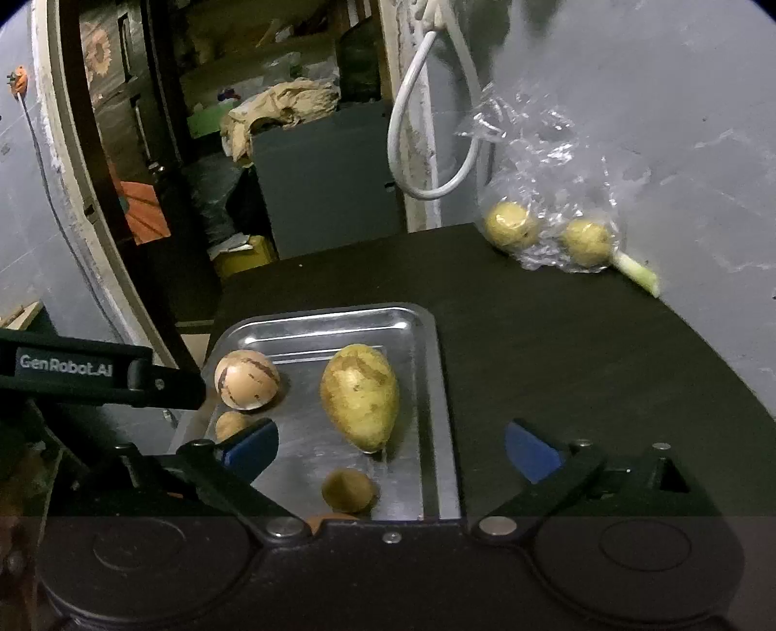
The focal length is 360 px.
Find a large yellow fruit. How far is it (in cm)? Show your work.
Position in the image: (359, 389)
Edge pixels: (329, 361), (393, 425)
Span in pixels = sqrt((393 - 329)^2 + (425 - 361)^2) = 91 px
True span: about 5.9 cm
Distance from the camera = focal length * true span / span in pixels = 360 * 5.9 / 91 = 23.3 cm
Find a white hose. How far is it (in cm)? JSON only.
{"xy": [424, 193], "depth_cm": 61.3}
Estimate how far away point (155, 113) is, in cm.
100.3
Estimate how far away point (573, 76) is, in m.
0.332
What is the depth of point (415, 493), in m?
0.210
